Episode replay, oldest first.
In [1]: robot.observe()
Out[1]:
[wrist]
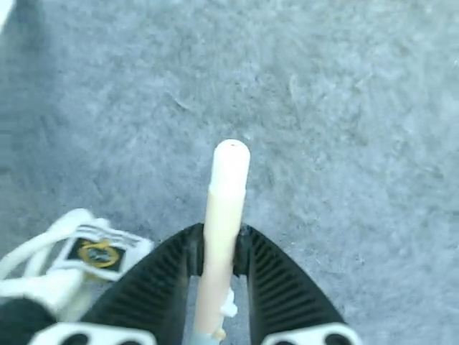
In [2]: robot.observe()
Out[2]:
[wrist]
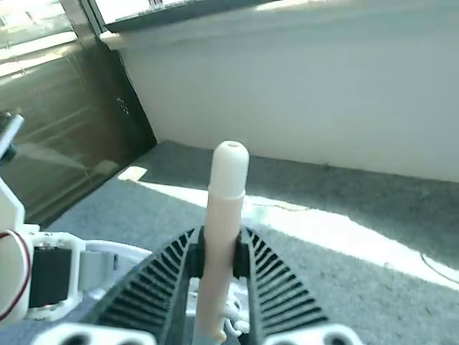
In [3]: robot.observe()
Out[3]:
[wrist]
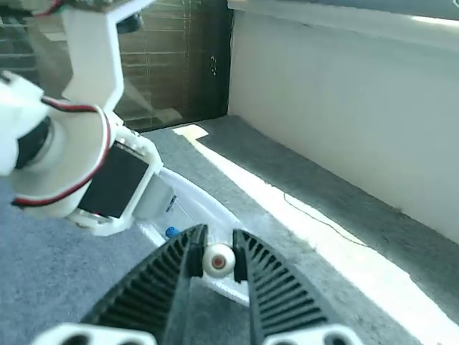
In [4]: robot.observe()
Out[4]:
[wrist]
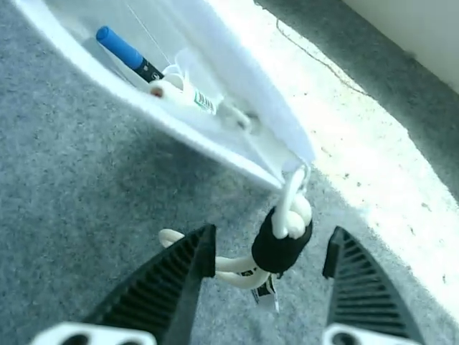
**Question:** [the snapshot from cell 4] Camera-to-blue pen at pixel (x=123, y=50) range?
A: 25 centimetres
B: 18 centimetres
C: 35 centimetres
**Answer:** B: 18 centimetres

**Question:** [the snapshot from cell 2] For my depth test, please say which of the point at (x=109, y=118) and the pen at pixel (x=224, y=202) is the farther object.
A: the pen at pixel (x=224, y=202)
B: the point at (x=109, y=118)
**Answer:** B: the point at (x=109, y=118)

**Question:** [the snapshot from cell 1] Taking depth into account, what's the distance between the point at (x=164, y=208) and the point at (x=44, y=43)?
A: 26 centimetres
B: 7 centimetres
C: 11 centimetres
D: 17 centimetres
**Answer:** C: 11 centimetres

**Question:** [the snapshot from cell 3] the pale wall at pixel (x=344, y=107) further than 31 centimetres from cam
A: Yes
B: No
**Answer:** A: Yes

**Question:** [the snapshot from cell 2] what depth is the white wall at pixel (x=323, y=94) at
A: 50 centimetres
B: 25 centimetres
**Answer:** A: 50 centimetres

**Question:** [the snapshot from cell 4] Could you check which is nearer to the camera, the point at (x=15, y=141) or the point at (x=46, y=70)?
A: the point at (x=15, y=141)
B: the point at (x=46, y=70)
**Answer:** A: the point at (x=15, y=141)

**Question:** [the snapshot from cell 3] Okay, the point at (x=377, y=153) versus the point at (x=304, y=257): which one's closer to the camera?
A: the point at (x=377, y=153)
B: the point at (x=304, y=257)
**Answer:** B: the point at (x=304, y=257)

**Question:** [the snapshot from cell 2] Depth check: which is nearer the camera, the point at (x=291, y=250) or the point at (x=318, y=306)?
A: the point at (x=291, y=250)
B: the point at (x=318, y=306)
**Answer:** B: the point at (x=318, y=306)

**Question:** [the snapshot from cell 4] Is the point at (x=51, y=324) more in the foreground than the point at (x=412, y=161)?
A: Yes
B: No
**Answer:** A: Yes

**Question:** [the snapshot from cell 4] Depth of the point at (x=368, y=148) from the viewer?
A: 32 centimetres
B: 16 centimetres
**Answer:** A: 32 centimetres

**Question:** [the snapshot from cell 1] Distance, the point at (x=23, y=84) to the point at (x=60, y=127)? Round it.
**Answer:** 3 centimetres

